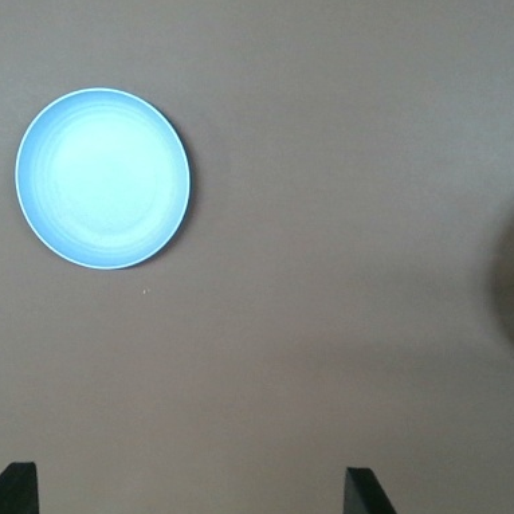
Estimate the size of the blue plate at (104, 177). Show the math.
True size: about 19.9 cm
Edge pixels: (103, 89), (103, 269)
Apparent size = 269 - 89 = 180 px
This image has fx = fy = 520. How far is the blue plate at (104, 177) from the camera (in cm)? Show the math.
Distance from the camera = focal length * true size / apparent size = 520 * 19.9 / 180 = 57.5 cm
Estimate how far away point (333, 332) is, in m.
0.63
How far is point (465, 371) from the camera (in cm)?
63.6
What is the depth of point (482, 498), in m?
0.67
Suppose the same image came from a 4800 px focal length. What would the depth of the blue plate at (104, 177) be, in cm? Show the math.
Distance from the camera = focal length * true size / apparent size = 4800 * 19.9 / 180 = 530.7 cm
